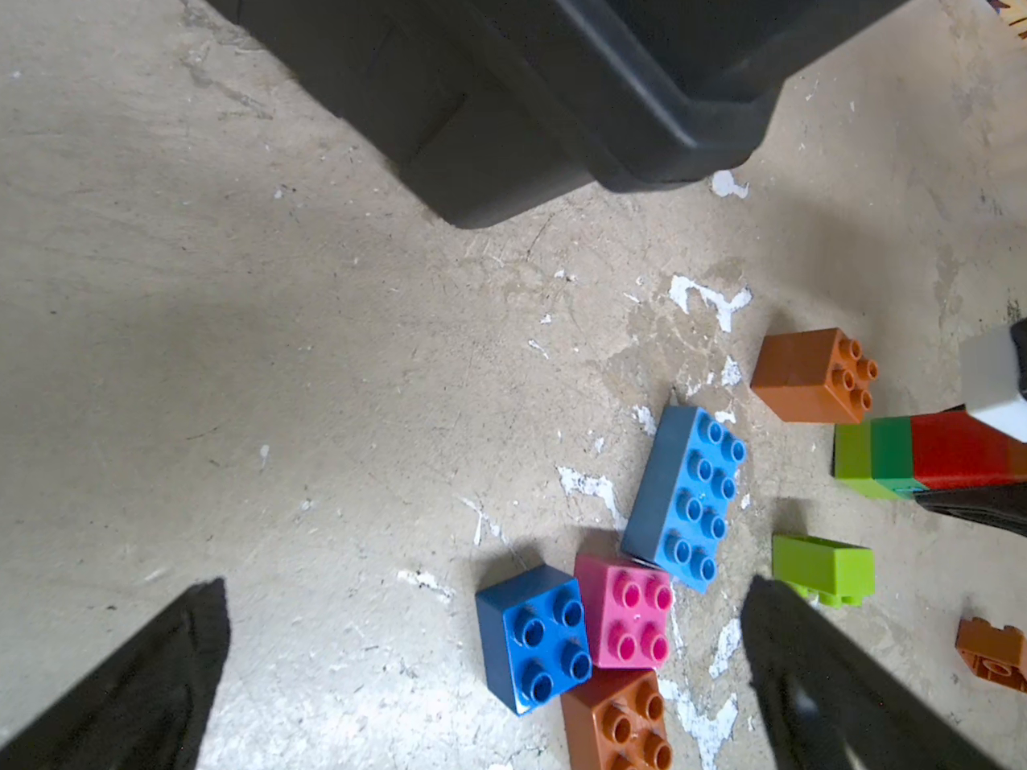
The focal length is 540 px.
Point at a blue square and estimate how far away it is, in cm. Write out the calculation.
Location: (527, 610)
Edge pixels: (482, 647), (584, 631)
Size in pixels = sqrt((584 - 482)^2 + (647 - 631)^2) = 103 px
Real size: about 3.5 cm
Distance = focal length * real size / size in pixels = 540 * 3.5 / 103 = 18.3 cm
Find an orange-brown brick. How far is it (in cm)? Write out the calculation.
Location: (812, 375)
Edge pixels: (813, 422), (815, 330)
Size in pixels = sqrt((815 - 813)^2 + (422 - 330)^2) = 92 px
Real size: about 4.3 cm
Distance = focal length * real size / size in pixels = 540 * 4.3 / 92 = 25.2 cm
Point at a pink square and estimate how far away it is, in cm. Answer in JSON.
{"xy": [624, 593], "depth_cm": 19.3}
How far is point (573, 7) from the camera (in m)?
0.096
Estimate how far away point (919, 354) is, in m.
0.377
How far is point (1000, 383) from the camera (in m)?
0.194
